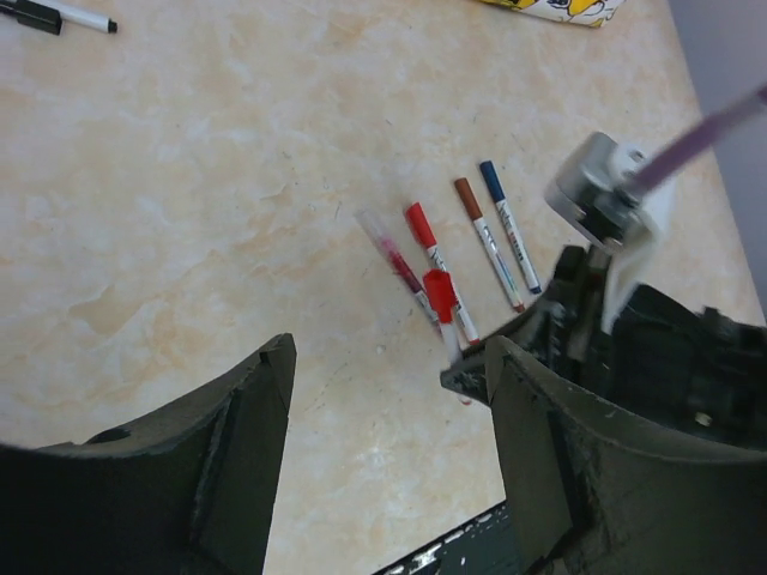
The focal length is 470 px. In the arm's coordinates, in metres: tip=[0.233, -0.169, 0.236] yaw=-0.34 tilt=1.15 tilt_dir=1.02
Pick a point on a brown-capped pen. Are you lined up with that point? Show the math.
Brown-capped pen: pixel (489, 242)
Going straight down, the gripper lands at: (269, 377)
Error right in the picture ≈ 0.199 m
Error up in the picture ≈ 0.130 m
Picture right, in the arm's axes = (cos(yaw), sin(yaw)) = (cos(-0.34), sin(-0.34)) = (0.943, -0.333)
Picture up, in the arm's axes = (-sin(yaw), cos(yaw)) = (0.333, 0.943)
Move = error right × picture right + error up × picture up = 0.199 × (0.943, -0.333) + 0.130 × (0.333, 0.943) = (0.231, 0.056) m
Target = tip + move = (0.233, -0.169) + (0.231, 0.056) = (0.464, -0.113) m
Length of the move = √(0.231² + 0.056²) = 0.238 m
Lined up (within 0.02 m)? 0.238 ≥ 0.02, so no
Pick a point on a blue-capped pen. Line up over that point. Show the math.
Blue-capped pen: pixel (511, 228)
Going straight down, the gripper lands at: (269, 377)
Error right in the picture ≈ 0.225 m
Error up in the picture ≈ 0.149 m
Picture right, in the arm's axes = (cos(yaw), sin(yaw)) = (cos(-0.34), sin(-0.34)) = (0.943, -0.333)
Picture up, in the arm's axes = (-sin(yaw), cos(yaw)) = (0.333, 0.943)
Move = error right × picture right + error up × picture up = 0.225 × (0.943, -0.333) + 0.149 × (0.333, 0.943) = (0.262, 0.066) m
Target = tip + move = (0.233, -0.169) + (0.262, 0.066) = (0.495, -0.103) m
Length of the move = √(0.262² + 0.066²) = 0.270 m
Lined up before the move (within 0.02 m)? 0.270 ≥ 0.02, so no
